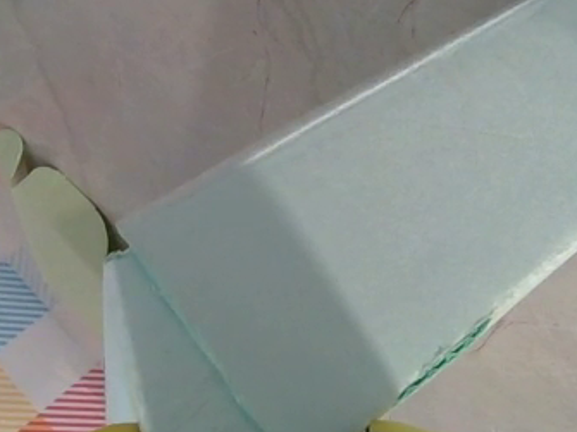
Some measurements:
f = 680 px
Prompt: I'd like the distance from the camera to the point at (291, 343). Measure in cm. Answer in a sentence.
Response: The distance from the camera to the point at (291, 343) is 8.8 centimeters.

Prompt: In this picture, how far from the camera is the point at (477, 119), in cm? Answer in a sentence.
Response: The z-distance from the camera to the point at (477, 119) is 11.2 centimeters.

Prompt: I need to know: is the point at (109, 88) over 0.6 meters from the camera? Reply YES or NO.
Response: NO.

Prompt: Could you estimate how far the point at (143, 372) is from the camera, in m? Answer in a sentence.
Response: The distance from the camera to the point at (143, 372) is 0.084 meters.

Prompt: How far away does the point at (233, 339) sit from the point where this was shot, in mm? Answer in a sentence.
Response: In camera coordinates, the point at (233, 339) has a depth of 87 millimeters.

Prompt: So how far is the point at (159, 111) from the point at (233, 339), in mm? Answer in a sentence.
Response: The direct distance between the point at (159, 111) and the point at (233, 339) works out to 207 millimeters.

